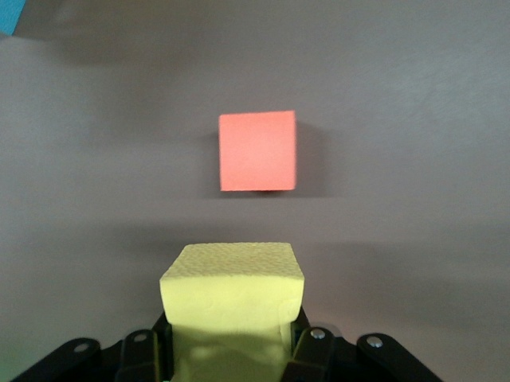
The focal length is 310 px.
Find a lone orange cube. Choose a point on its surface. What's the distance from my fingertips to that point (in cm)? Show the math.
Where the fingertips would meet: at (236, 304), depth ≈ 16.4 cm
Lone orange cube: at (257, 151), depth ≈ 24.6 cm
Ahead = object depth - fingertip depth = 24.6 - 16.4 = 8.2 cm
Right of the fingertips ≈ 1.2 cm
Down from the fingertips ≈ -9.2 cm
Straight-line distance = √(ahead² + right² + down²) = √(8.2² + 1.2² + (-9.2)²) = 12.4 cm
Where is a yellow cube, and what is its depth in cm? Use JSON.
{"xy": [234, 291], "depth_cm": 11.9}
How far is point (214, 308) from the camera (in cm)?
12.0
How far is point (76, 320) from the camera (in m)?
0.358
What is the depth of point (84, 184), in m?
0.339
